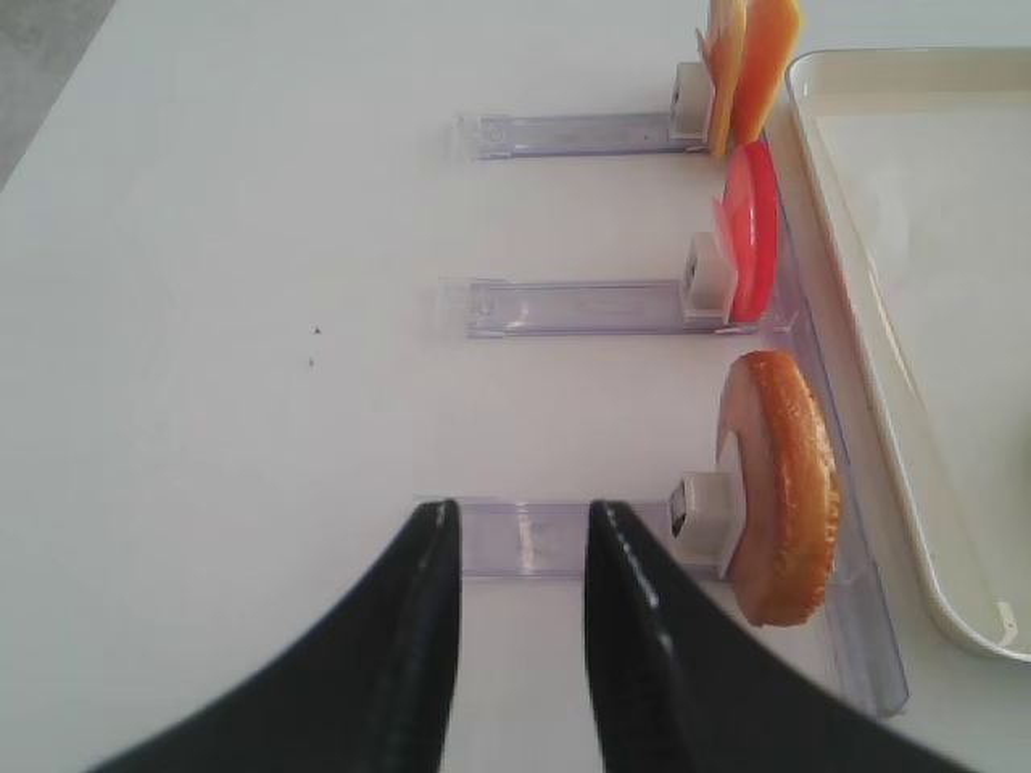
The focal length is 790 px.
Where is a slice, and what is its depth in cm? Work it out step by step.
Location: (782, 559)
Opposite edges: (766, 352), (792, 623)
Size in the image = √((792 − 766)² + (623 − 352)²) = 272 px
Physical size ≈ 8.8 cm
Depth = focal length × physical size / size in the image = 790 × 8.8 / 272 = 25.6 cm
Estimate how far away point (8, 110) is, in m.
0.488
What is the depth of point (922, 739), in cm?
28.1
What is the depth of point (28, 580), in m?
0.330
